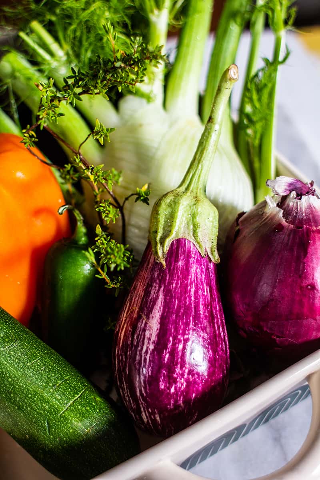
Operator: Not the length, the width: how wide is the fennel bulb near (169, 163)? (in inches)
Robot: My estimate is 3.8 in.
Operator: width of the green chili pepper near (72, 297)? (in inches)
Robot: My estimate is 1.3 in.
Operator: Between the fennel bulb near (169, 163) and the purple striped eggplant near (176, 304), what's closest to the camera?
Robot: I'd say the purple striped eggplant.
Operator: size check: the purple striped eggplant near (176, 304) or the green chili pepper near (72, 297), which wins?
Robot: The purple striped eggplant is the bigger object.
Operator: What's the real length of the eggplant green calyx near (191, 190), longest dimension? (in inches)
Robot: I'd say 4.4 in.
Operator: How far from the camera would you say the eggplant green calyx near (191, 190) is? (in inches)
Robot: About 14.1 in.
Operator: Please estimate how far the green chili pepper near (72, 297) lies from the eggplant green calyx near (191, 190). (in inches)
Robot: Around 3.9 in.
